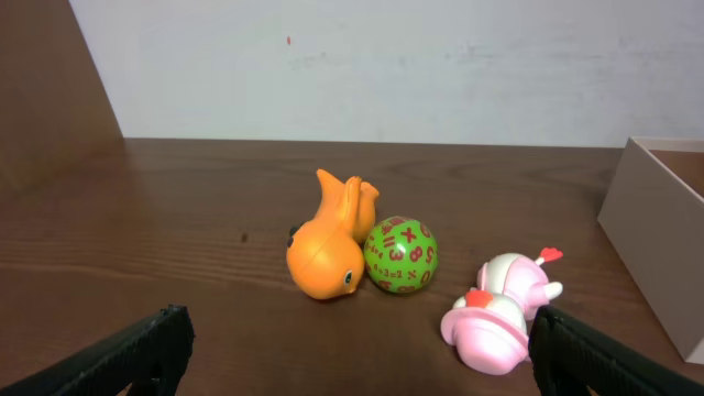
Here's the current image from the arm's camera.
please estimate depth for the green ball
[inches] 11.6 inches
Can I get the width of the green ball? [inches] 2.4 inches
